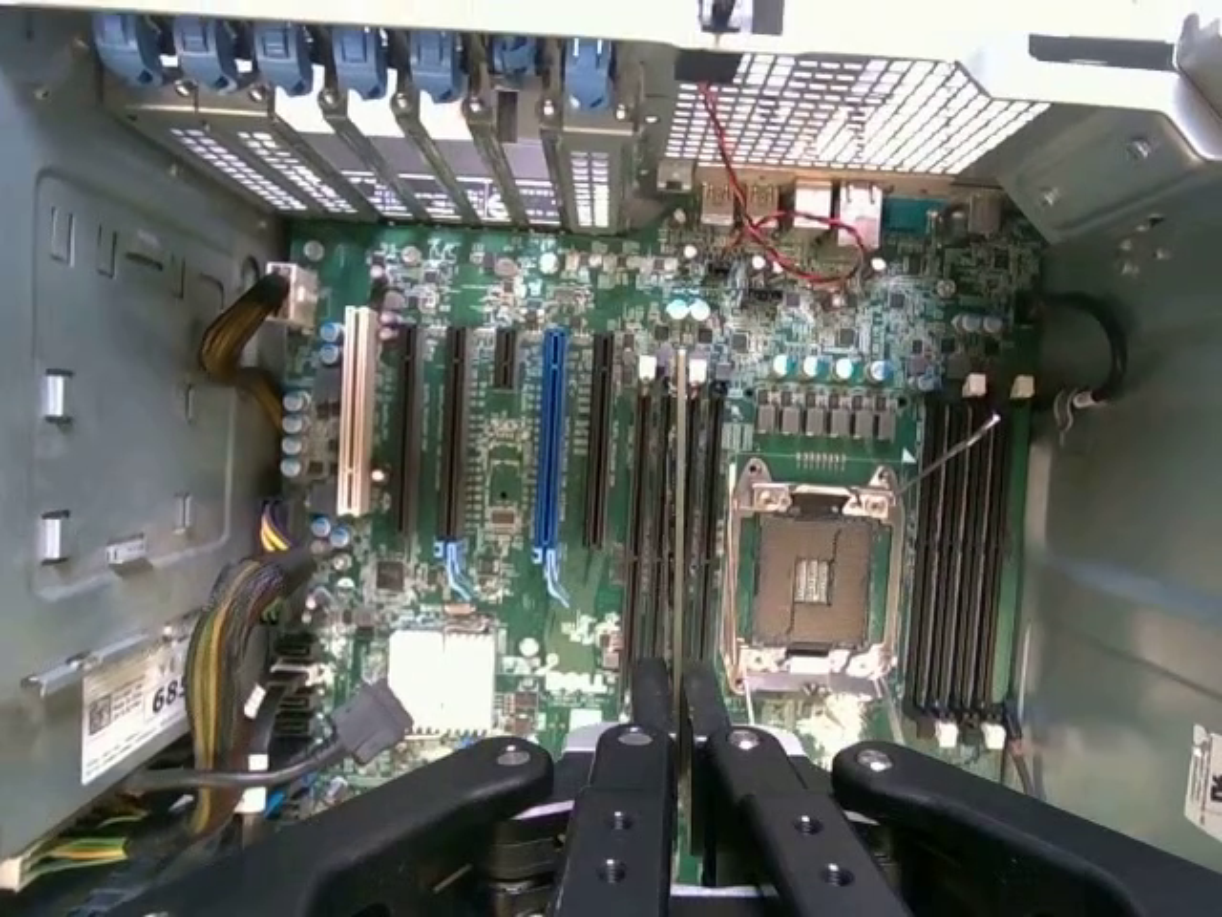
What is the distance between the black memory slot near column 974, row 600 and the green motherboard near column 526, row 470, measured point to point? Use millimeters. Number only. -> 202
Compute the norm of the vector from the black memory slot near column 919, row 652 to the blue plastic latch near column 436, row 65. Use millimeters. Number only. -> 289
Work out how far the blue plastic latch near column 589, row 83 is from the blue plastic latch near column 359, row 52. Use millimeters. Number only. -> 60
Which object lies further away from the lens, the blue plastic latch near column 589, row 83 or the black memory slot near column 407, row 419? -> black memory slot
